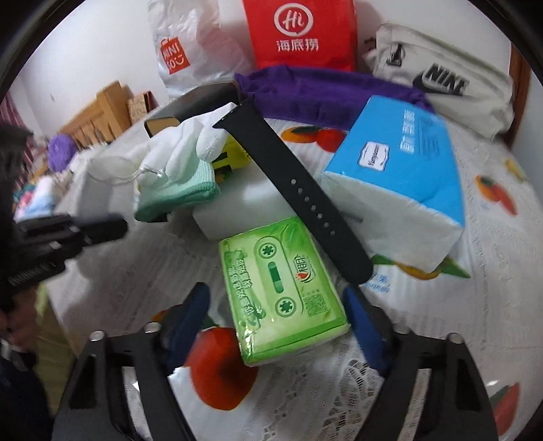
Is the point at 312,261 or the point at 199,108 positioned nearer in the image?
the point at 312,261

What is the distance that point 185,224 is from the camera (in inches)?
6.67

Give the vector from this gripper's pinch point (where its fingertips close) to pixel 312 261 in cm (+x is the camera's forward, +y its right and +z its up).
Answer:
(-2.5, 1.7, 2.1)

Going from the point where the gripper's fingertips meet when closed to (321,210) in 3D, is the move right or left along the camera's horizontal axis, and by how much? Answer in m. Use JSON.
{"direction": "right", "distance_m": 0.024}

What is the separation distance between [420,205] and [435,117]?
0.139m

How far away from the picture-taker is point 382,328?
7.0 centimetres

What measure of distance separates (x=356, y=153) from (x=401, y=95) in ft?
1.031

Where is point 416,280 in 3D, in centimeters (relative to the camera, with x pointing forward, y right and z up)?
(11.5, 9.5, -3.3)

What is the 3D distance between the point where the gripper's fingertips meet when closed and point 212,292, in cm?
4.3

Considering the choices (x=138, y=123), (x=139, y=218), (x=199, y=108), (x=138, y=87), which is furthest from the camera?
(x=138, y=87)

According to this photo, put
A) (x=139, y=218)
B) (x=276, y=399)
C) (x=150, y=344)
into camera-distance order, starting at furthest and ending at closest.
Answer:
(x=139, y=218) → (x=276, y=399) → (x=150, y=344)

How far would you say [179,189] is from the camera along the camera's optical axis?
11.4 centimetres

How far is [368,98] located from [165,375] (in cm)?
41.5

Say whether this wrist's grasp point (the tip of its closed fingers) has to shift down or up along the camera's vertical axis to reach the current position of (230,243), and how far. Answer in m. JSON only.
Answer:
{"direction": "up", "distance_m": 0.029}

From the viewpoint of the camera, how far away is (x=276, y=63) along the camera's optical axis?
14.58 inches

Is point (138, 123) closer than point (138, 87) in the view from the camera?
Yes

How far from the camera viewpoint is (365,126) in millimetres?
130

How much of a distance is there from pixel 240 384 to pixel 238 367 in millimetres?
11

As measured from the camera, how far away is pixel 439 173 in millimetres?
93

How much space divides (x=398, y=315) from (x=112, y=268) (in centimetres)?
23.6

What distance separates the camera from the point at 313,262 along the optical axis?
0.340 feet

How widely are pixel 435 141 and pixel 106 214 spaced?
263 millimetres

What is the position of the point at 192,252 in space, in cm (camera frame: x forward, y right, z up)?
(15.2, -6.4, -1.7)

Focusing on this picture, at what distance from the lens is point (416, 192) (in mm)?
89

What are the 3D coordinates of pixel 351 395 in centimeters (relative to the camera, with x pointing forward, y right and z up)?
(8.3, 4.2, -9.0)

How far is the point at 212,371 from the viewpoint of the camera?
10.1 cm

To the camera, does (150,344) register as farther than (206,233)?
No
